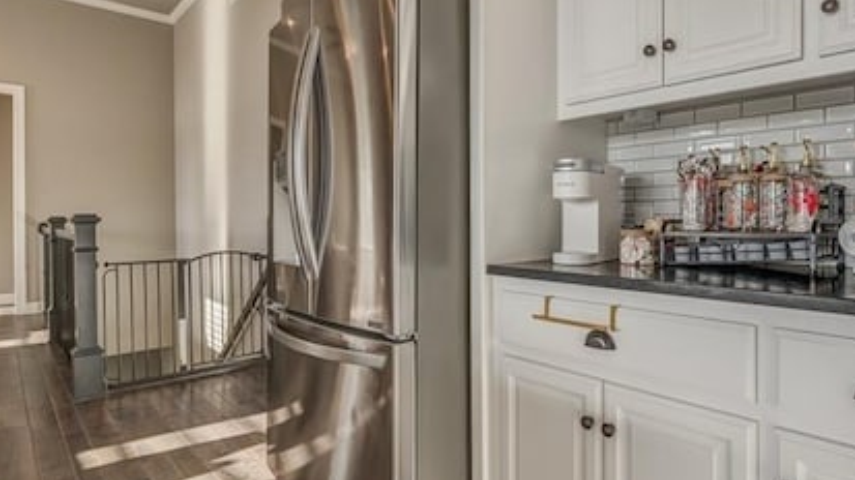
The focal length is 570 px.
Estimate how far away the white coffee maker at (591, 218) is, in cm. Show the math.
Edges: (587, 159), (587, 264)
Actual size ≈ 32.6 cm
Size in the image = 264 − 159 = 105 px
Distance = focal length × actual size ÷ size in the image = 570 × 32.6 ÷ 105 = 177.0 cm
